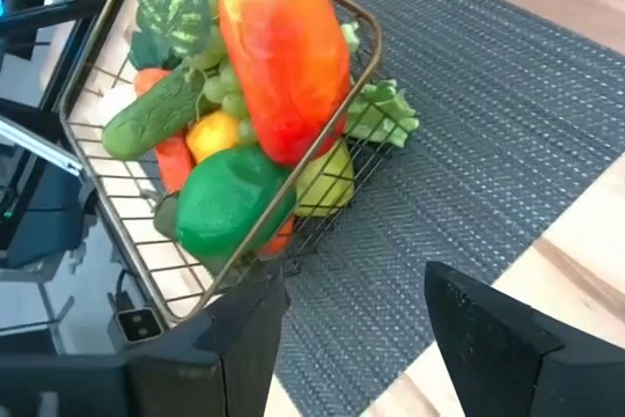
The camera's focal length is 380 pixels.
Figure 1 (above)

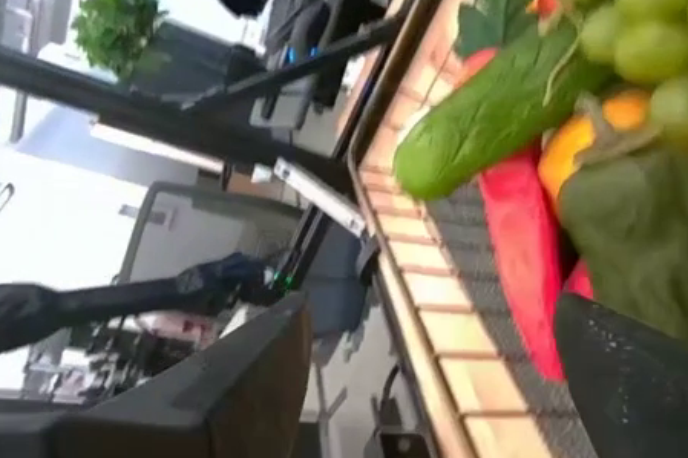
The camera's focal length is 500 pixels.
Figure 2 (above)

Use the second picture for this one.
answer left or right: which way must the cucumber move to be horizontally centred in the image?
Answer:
Left.
